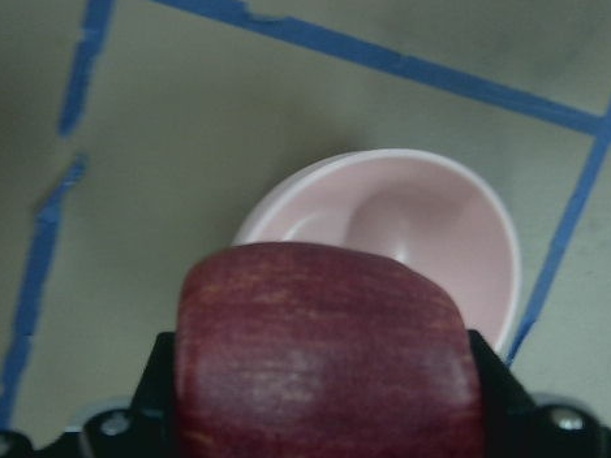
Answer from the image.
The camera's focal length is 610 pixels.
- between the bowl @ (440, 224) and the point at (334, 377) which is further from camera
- The farther one is the bowl @ (440, 224).
